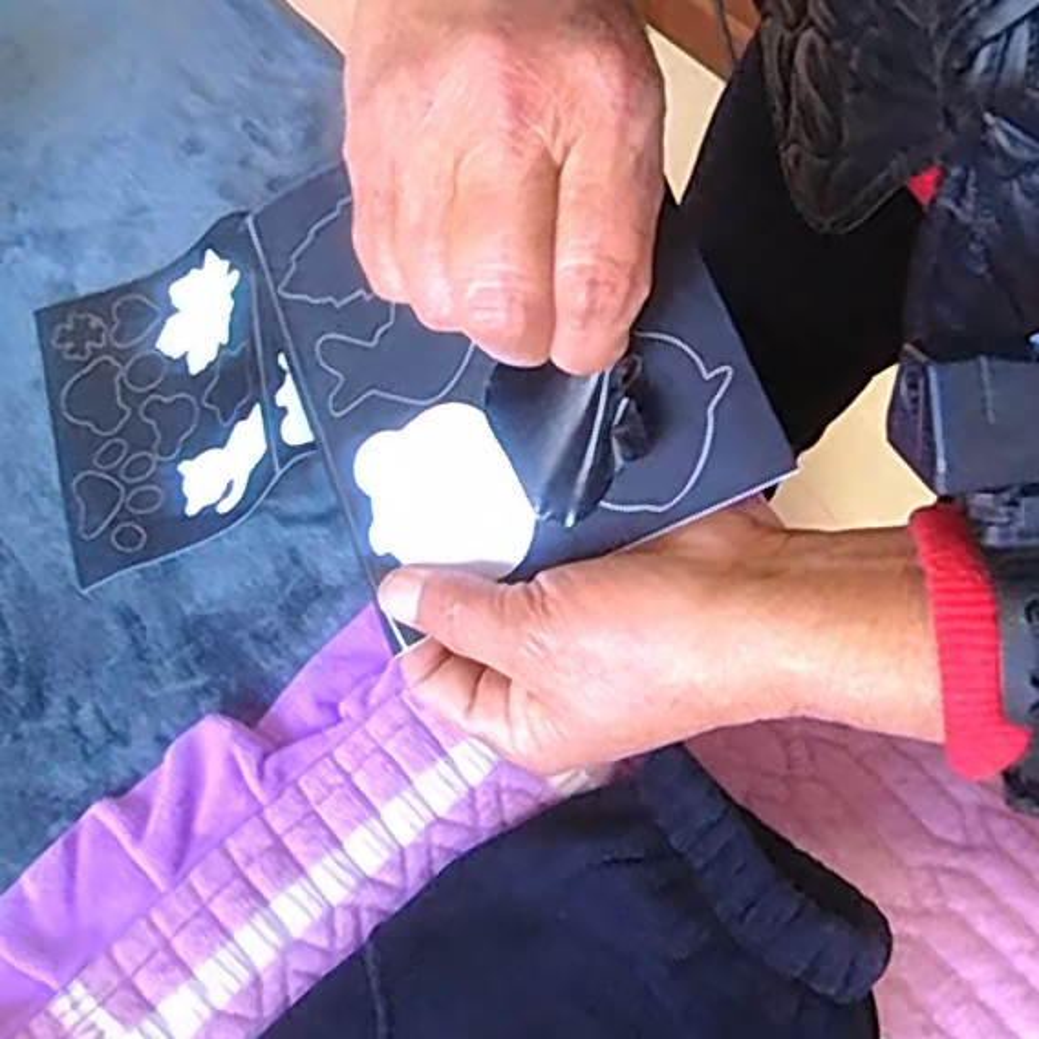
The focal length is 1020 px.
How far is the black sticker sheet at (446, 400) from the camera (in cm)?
28.7
